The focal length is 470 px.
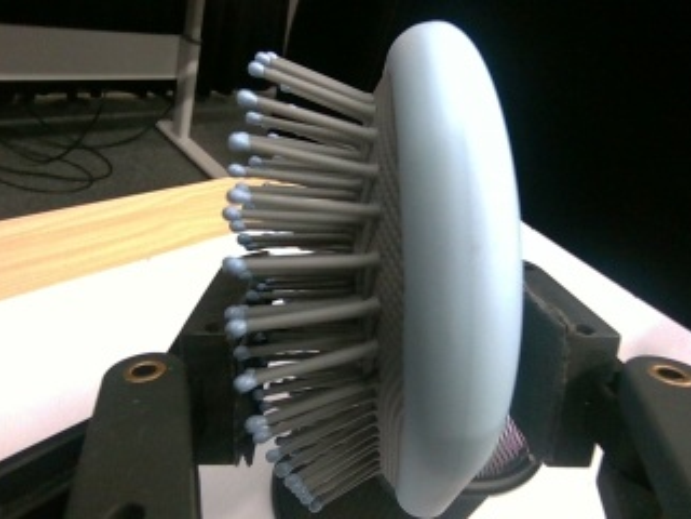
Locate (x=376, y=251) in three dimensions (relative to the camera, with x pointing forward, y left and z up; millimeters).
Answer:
(80, -5, 1)

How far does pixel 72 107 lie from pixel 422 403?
6.643 ft

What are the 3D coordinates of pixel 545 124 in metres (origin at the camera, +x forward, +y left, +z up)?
(1.157, -0.489, 0.331)

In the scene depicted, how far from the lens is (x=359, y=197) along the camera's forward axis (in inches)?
3.32

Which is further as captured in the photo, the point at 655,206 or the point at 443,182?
the point at 655,206

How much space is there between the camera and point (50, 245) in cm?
32.2

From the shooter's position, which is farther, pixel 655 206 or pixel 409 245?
pixel 655 206

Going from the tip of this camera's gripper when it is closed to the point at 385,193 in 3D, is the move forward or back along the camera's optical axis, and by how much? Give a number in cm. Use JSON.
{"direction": "back", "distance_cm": 3.6}

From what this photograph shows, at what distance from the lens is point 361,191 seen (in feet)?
0.275

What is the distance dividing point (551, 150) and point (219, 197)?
0.989 meters

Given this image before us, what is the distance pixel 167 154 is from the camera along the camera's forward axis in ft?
5.487

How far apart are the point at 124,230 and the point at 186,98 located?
146.8cm

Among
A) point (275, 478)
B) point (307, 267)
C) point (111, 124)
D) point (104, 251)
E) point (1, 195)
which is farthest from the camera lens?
point (111, 124)

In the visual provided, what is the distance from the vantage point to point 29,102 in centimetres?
164.3

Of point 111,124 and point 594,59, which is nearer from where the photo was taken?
point 594,59

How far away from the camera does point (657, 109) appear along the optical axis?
1009mm

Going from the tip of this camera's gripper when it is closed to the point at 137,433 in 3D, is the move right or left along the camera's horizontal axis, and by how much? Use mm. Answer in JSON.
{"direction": "left", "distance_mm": 34}

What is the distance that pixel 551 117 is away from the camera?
1.142m

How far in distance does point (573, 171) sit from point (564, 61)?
25.6 cm

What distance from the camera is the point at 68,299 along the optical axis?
0.268 meters

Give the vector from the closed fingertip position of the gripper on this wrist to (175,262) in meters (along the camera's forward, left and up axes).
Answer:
(0.207, 0.124, 0.005)

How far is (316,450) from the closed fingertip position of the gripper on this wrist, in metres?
0.041

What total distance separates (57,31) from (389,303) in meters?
1.606

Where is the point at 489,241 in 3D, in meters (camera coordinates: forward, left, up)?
(0.064, -0.019, 0.002)

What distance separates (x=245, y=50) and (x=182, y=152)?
678mm

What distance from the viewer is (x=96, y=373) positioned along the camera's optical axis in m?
0.238

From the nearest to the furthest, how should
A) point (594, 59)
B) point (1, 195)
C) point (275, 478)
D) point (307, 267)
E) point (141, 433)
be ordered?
point (141, 433) < point (307, 267) < point (275, 478) < point (594, 59) < point (1, 195)
